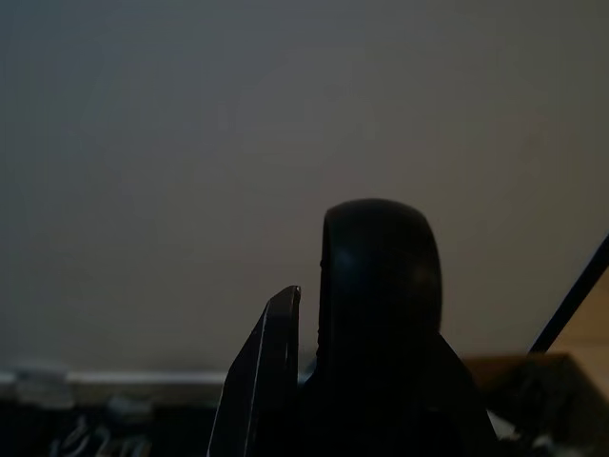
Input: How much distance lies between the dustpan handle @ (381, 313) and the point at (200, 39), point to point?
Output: around 0.363 meters
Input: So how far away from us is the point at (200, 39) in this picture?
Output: around 0.358 meters
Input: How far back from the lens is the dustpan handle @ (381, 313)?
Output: around 0.065 meters
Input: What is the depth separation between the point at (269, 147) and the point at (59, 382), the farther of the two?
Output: around 0.231 meters
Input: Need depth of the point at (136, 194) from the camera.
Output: around 0.455 meters
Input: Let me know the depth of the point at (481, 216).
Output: around 0.480 meters
